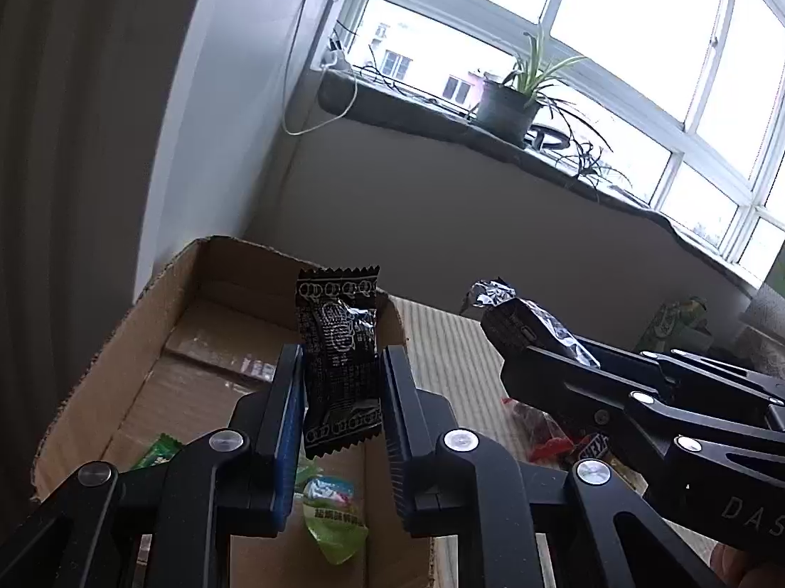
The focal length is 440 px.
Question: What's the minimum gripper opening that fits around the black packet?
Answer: Maybe 19 mm.

